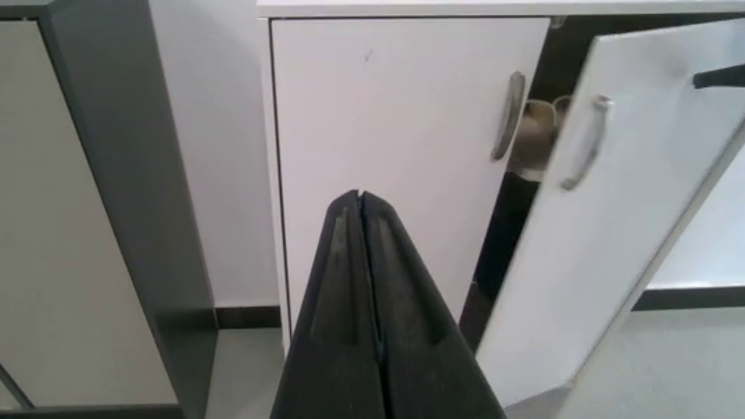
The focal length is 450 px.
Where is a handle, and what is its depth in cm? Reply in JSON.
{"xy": [516, 79], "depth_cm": 41.7}
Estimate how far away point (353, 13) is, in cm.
37.6
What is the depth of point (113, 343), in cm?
62.9
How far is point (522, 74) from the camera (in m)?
0.417
